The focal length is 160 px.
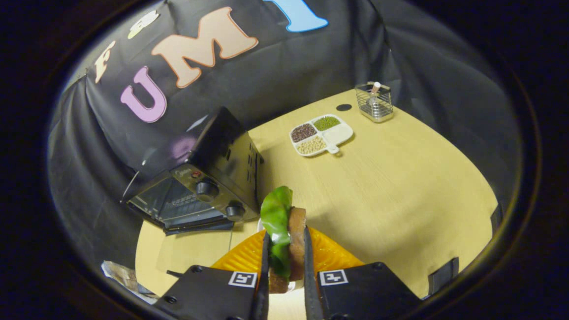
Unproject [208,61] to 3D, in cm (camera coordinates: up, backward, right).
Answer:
(42.8, -44.5, -28.4)

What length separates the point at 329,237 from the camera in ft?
0.744

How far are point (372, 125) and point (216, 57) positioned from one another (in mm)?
588

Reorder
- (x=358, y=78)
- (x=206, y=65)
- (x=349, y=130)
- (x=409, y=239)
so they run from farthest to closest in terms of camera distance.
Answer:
(x=358, y=78)
(x=206, y=65)
(x=349, y=130)
(x=409, y=239)

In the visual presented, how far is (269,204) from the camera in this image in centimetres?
13.8

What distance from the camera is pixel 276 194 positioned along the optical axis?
149 mm

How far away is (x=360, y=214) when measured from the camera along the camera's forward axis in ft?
0.768

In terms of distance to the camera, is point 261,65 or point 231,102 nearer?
point 261,65

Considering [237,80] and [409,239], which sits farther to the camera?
[237,80]

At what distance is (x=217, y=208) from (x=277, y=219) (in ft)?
0.590

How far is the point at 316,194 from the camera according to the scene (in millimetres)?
296

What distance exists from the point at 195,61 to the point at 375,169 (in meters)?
0.707

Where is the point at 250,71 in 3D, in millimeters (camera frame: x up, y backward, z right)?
(379, -508, -126)

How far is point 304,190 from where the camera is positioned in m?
0.312

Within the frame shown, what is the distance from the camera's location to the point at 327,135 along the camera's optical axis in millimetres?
392

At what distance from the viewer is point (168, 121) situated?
0.607m

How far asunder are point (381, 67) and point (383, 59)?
5.0 cm

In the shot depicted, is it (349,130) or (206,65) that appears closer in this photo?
(349,130)

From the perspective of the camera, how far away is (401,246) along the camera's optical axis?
0.161 metres

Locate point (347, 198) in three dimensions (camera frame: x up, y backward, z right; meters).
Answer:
(-0.078, -0.264, 0.111)

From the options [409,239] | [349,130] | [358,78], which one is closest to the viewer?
[409,239]

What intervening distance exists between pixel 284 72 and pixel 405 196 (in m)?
0.584

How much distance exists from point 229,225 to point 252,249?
0.231 metres
